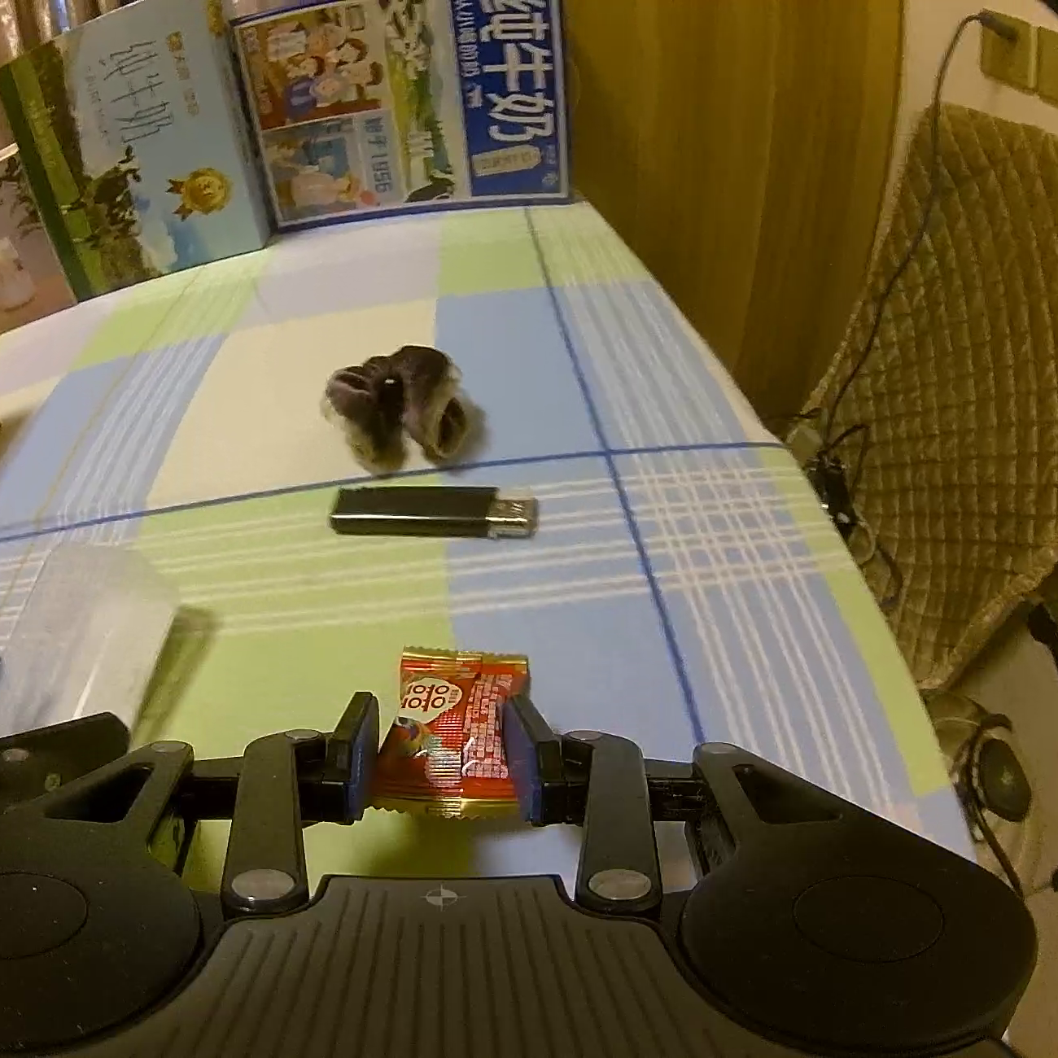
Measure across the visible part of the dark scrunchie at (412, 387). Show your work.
True span ≈ 5.1 cm
Opposite edges: (346, 431), (457, 392)
Span in pixels = √((457 − 346)² + (431 − 392)²) = 118 px
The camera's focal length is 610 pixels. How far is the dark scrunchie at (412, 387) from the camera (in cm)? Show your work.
Depth = focal length × true span ÷ span in pixels = 610 × 5.1 ÷ 118 = 26.4 cm
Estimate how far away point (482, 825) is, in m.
0.169
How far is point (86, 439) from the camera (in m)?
0.329
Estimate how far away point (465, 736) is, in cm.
14.3
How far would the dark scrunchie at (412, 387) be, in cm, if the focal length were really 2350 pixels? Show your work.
Depth = focal length × true span ÷ span in pixels = 2350 × 5.1 ÷ 118 = 101.6 cm
